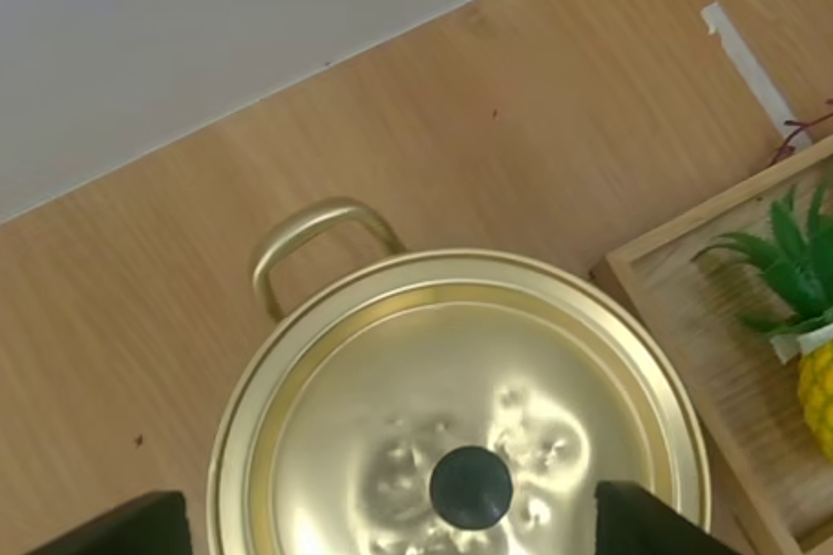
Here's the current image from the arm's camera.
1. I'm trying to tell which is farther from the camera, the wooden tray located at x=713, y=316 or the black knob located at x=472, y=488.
the wooden tray
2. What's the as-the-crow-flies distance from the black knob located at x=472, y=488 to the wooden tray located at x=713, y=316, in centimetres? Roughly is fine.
17 centimetres
